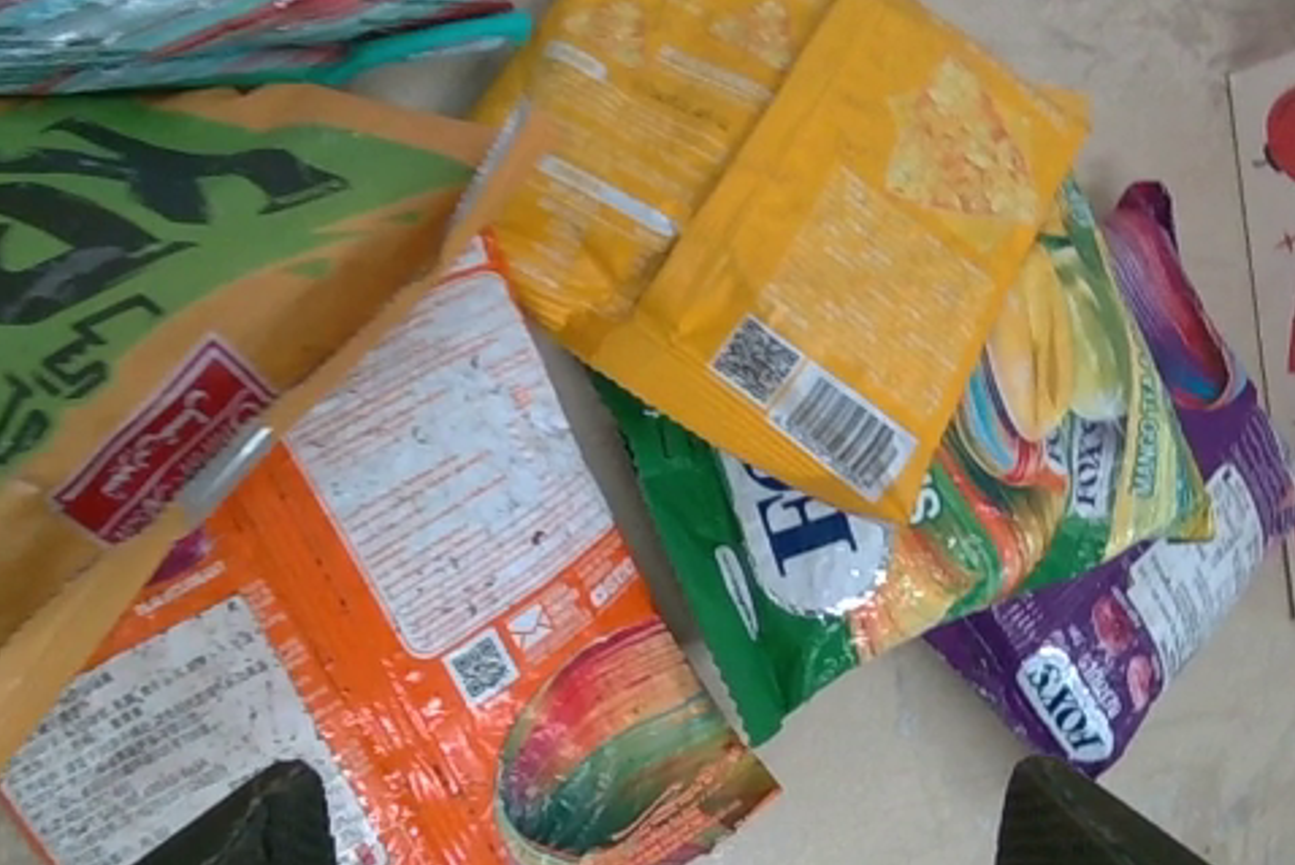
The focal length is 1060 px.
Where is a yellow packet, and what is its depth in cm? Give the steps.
Location: (784, 210)
Edges: (541, 37), (985, 333)
Apparent size = √((985 - 541)² + (333 - 37)²) = 534 px
Real size ≈ 12.3 cm
Distance from the camera = focal length · real size / apparent size = 1060 · 12.3 / 534 = 24.4 cm
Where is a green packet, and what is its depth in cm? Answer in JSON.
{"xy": [1060, 467], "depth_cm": 27.3}
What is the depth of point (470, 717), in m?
0.20
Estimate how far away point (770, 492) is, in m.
0.25
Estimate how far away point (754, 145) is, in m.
0.24
